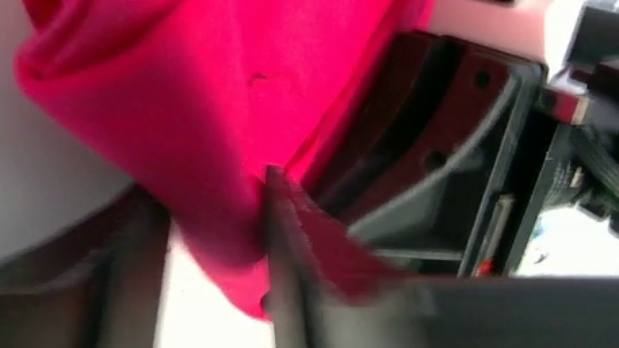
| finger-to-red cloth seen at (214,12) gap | 5.7 cm |
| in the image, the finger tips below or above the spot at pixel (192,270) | above |
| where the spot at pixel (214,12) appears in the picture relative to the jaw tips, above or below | above |
